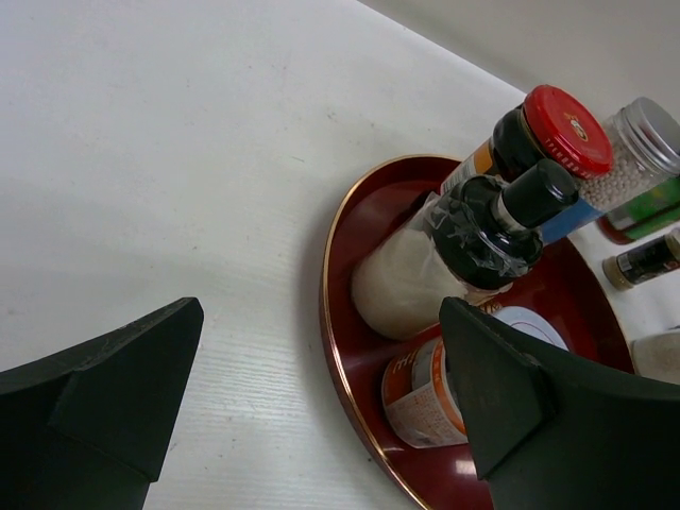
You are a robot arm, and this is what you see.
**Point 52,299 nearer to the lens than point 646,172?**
yep

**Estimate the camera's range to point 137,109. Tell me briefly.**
Roughly 0.276 metres.

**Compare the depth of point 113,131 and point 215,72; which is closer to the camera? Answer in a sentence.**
The closer one is point 113,131.

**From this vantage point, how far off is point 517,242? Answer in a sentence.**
The depth is 0.200 metres.

